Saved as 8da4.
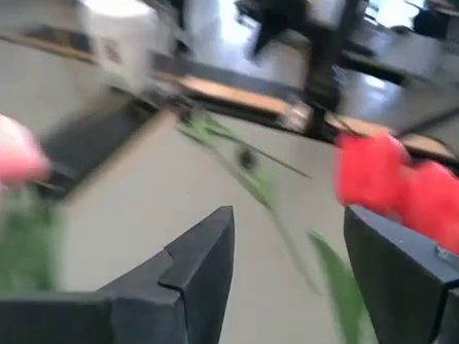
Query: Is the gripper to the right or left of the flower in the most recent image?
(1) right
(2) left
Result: (1) right
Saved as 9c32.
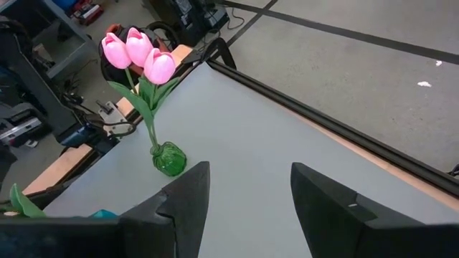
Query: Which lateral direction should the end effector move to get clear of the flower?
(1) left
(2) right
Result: (2) right
